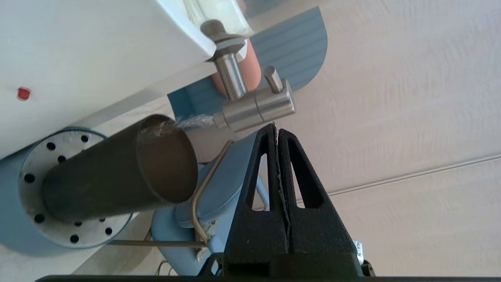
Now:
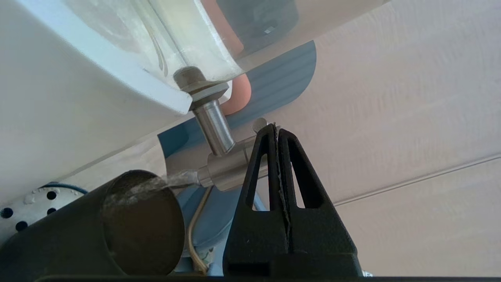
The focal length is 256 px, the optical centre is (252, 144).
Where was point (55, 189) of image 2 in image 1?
[88, 134]
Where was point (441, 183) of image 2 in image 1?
[441, 179]
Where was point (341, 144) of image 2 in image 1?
[346, 134]
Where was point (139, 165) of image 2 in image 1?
hidden
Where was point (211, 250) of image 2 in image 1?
[213, 222]
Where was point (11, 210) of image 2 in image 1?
[53, 145]
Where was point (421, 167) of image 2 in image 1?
[423, 161]
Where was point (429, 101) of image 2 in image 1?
[436, 96]
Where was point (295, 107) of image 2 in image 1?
[303, 95]
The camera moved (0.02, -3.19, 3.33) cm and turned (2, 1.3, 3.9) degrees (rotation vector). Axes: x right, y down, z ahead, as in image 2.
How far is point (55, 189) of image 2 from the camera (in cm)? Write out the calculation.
Same point in image 1: (88, 134)
Lens distortion: small
Corrected for the turn = (88, 134) rotated by (-2, -1.3, -3.9) degrees = (80, 154)
Disparity in y = 154 - 189 = -35 px
Pixels from centre = 154 - 144 = 10 px
Depth = (focal length · move down - pixels from centre · move ahead) / disparity = (256 · (-3.19) - 10 · 3.33) / (-35) = (-816.64 - 33.3) / (-35) = -849.94 / (-35) = 24.3 cm
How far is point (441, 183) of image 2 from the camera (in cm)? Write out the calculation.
Same point in image 1: (441, 179)
Lens distortion: small
Corrected for the turn = (441, 179) rotated by (-2, -1.3, -3.9) degrees = (435, 175)
Disparity in y = 175 - 183 = -8 px, too small to triangulate
Depth by eye ≈ 103.3 cm
